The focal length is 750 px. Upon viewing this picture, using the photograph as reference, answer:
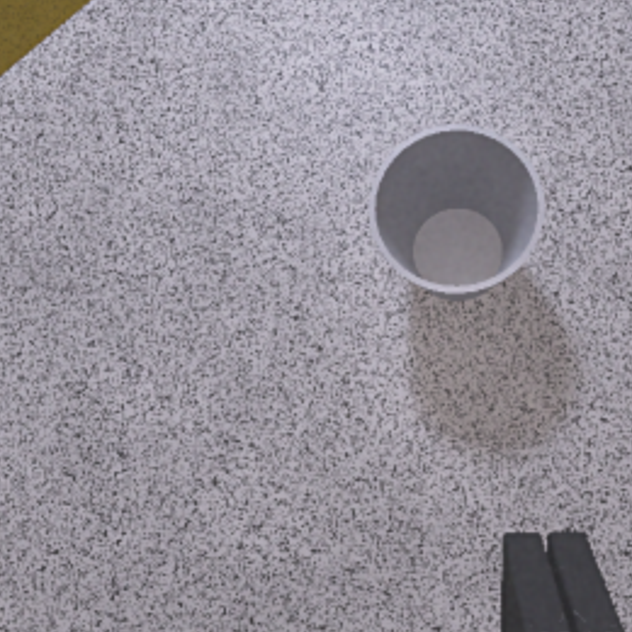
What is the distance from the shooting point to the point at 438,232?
0.416 metres

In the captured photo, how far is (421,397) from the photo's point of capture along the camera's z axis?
40.8 cm

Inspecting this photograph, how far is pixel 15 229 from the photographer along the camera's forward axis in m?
0.471

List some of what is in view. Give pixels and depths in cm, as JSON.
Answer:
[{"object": "cup", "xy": [455, 210], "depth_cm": 41.6}]

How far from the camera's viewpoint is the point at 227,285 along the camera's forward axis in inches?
17.31

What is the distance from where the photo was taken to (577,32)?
1.388ft

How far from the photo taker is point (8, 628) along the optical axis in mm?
433
